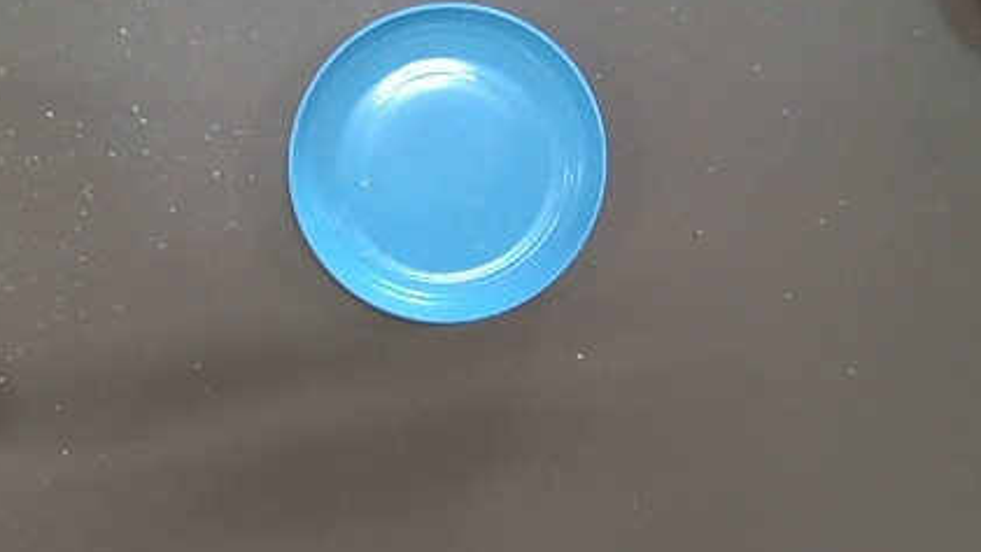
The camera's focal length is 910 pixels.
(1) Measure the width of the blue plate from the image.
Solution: 7.7 in
